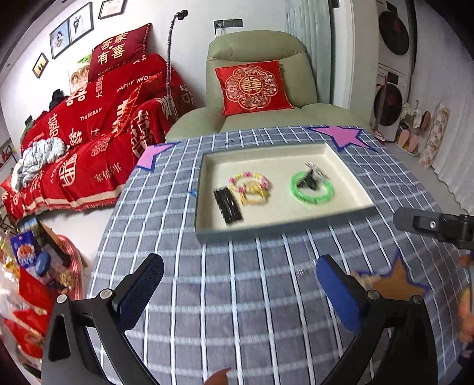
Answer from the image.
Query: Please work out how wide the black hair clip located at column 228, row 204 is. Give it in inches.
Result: 1.3
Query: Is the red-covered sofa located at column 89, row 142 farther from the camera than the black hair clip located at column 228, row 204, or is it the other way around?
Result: red-covered sofa
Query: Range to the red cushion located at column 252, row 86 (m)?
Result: 0.917
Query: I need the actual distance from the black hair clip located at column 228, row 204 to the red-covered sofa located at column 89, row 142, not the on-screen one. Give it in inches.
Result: 55.9
